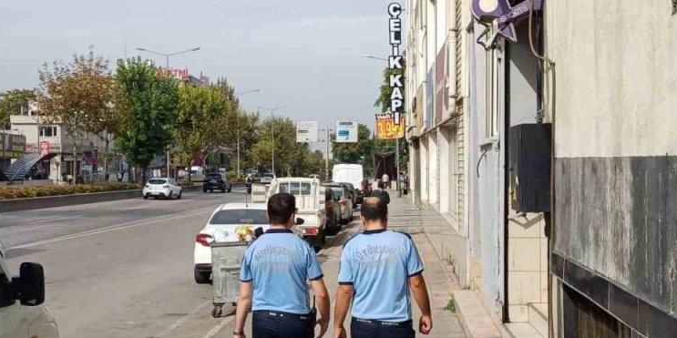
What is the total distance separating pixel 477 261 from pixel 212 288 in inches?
170

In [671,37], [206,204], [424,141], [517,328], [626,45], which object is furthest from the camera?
[206,204]

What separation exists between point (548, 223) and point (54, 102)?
5054cm

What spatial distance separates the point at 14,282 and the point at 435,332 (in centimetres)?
686

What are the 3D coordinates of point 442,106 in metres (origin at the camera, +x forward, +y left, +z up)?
(22.60, -2.62, 1.59)

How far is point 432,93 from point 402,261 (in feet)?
73.0

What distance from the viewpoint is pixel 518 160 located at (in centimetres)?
651

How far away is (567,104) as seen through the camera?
5.86 m

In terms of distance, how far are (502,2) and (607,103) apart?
335cm

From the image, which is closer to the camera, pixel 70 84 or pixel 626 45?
pixel 626 45

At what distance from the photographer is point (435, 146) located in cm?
3159

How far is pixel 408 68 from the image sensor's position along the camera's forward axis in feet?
173

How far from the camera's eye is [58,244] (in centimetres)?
2328

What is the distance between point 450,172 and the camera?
84.5 feet

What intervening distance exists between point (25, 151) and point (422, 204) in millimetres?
46823

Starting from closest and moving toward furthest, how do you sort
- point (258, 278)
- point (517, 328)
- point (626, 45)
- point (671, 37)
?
point (671, 37)
point (626, 45)
point (258, 278)
point (517, 328)

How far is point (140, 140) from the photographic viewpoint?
65.4m

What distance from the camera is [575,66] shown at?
18.4ft

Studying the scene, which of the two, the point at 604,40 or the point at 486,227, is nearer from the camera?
the point at 604,40

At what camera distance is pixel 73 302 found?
45.7 feet

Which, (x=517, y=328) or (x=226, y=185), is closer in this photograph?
(x=517, y=328)

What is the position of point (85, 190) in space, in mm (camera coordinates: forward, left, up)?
(52320, 14178, -1209)

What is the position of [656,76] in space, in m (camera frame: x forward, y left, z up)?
(3.94, -1.43, 0.42)
